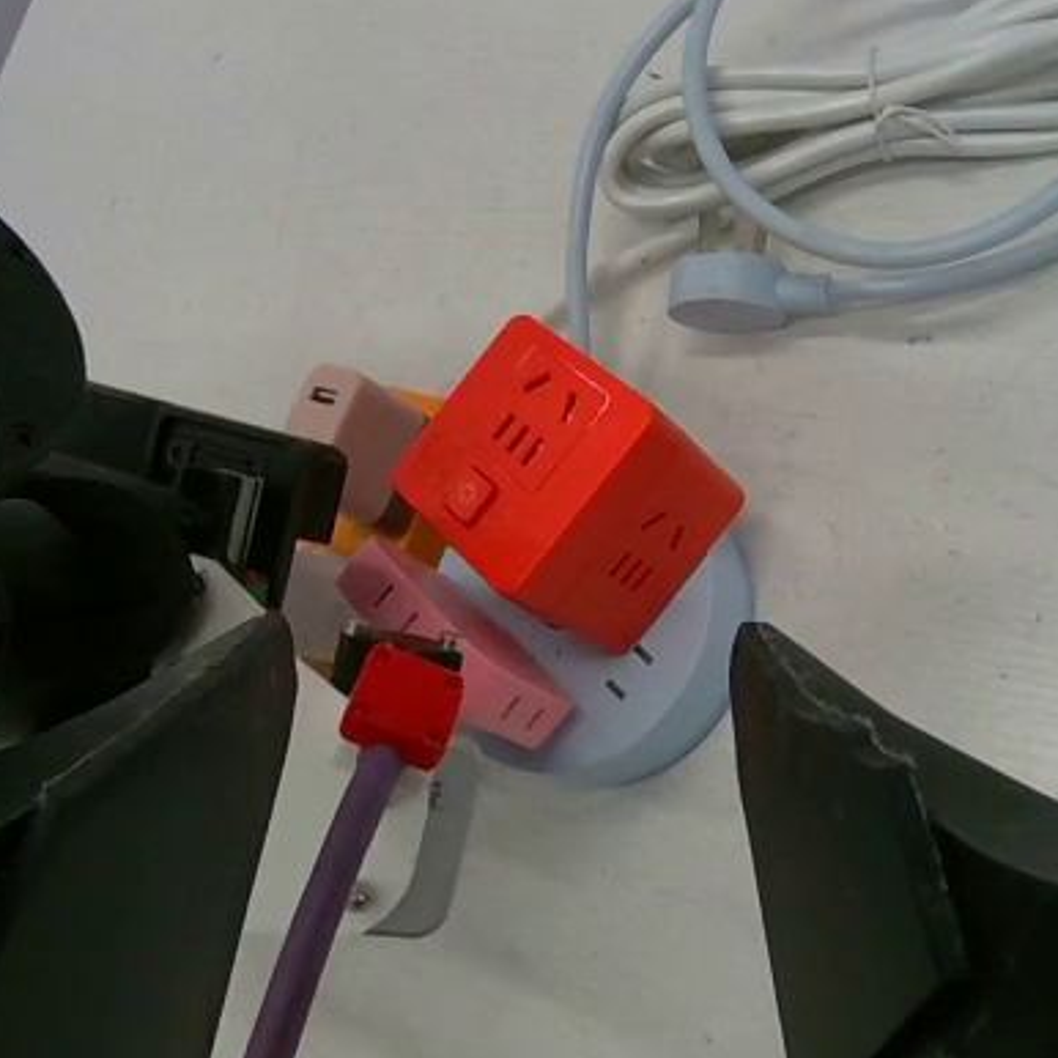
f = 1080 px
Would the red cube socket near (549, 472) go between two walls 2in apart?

no

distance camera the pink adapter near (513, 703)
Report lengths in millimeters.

276mm

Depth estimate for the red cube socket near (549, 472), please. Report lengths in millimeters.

263mm

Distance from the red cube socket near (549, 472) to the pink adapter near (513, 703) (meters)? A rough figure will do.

0.06m

